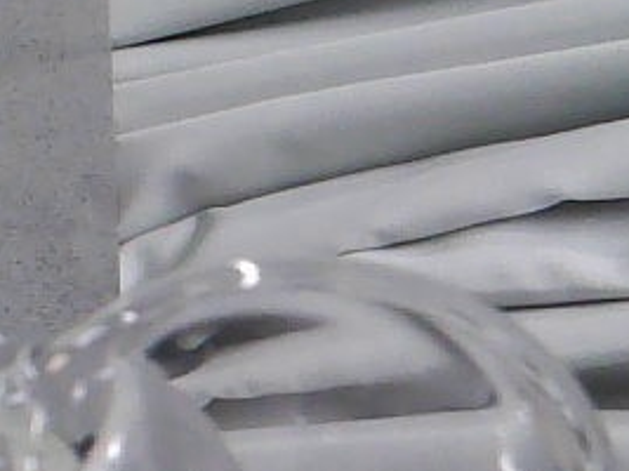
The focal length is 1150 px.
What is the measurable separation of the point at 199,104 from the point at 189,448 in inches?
22.59

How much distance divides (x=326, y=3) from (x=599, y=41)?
6.61 inches

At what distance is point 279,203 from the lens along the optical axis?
25.94 inches

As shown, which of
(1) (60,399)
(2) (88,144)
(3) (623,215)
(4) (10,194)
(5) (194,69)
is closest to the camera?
(1) (60,399)

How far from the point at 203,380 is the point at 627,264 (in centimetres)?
49.0

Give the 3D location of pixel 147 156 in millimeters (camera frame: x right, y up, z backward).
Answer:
(-98, 46, -675)

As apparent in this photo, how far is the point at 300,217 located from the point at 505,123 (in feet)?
0.405

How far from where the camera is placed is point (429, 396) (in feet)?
0.426

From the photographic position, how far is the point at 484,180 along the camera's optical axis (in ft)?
1.985

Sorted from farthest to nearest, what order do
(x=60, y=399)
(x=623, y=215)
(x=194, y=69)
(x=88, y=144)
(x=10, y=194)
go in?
(x=194, y=69) → (x=88, y=144) → (x=623, y=215) → (x=10, y=194) → (x=60, y=399)

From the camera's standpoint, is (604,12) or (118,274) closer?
(604,12)

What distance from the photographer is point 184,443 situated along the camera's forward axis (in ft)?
0.373

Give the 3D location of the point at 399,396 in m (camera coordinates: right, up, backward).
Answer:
(0.010, -0.020, -0.139)

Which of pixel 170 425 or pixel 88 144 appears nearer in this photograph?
pixel 170 425

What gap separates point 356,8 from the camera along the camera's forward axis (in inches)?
27.14

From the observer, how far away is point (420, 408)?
0.132 m

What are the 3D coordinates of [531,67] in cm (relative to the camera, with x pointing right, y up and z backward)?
(11.4, 8.9, -61.1)

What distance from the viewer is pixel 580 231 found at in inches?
23.57

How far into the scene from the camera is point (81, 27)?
0.659m

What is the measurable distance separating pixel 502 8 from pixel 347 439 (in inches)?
21.24

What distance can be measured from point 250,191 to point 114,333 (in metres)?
0.558

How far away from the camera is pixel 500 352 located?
0.279m

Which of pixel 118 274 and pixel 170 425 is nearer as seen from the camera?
pixel 170 425
